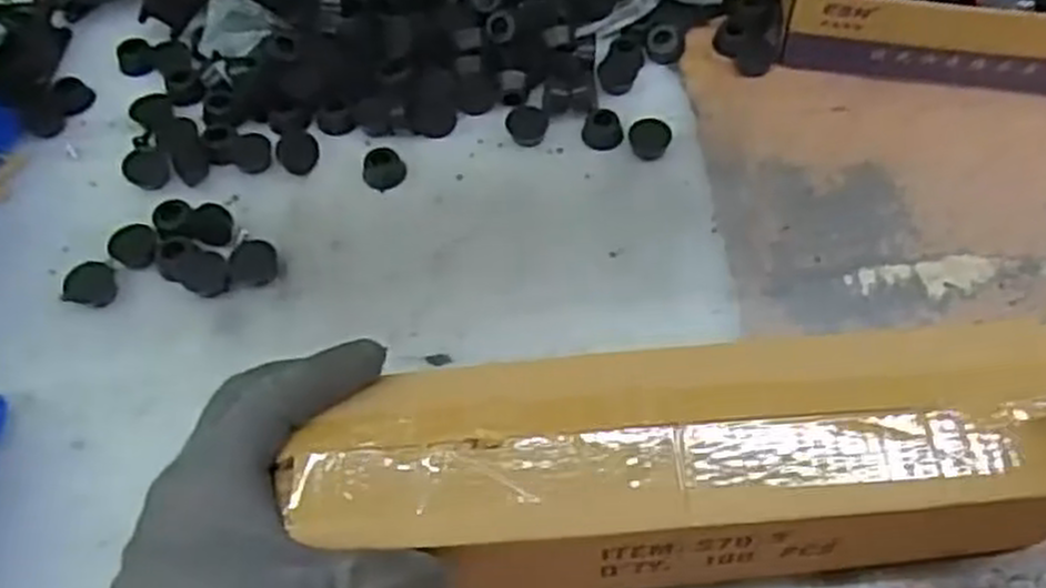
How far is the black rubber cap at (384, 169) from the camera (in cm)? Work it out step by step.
Opposite edges: (383, 146), (383, 192)
Actual size: about 2.6 cm
Size in pixels = 192 - 146 = 46 px
Focal length: about 880 px
Distance = focal length * actual size / size in pixels = 880 * 2.6 / 46 = 49.7 cm
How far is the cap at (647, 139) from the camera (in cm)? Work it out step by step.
Opposite edges: (628, 138), (672, 138)
Actual size: about 2.6 cm
Size in pixels = 672 - 628 = 44 px
Distance = focal length * actual size / size in pixels = 880 * 2.6 / 44 = 52.0 cm
